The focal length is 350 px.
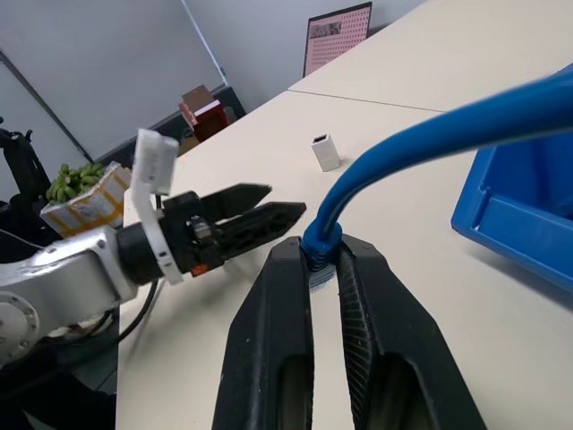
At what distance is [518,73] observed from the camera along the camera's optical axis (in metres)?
0.350

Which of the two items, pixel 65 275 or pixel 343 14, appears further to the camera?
pixel 343 14

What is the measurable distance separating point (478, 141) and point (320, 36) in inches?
46.30

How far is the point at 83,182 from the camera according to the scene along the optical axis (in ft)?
5.248

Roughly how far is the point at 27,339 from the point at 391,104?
42.7 centimetres

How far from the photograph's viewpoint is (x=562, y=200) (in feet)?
0.638

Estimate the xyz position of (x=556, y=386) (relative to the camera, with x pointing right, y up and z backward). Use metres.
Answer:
(0.120, -0.075, -0.153)

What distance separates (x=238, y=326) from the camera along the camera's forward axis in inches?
2.60

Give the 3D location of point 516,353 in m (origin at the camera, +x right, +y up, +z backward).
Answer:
(0.113, -0.067, -0.169)

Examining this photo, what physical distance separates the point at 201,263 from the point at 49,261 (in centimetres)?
10.5

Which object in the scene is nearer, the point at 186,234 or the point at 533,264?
the point at 533,264

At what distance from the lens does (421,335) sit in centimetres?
6.1

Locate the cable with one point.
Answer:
(430,135)

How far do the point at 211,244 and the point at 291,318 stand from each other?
0.645ft

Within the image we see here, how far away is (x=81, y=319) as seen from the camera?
0.833 ft

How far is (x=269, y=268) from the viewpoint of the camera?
76 mm

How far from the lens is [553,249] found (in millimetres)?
152

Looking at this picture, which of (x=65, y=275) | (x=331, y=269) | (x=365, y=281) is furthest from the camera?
(x=65, y=275)
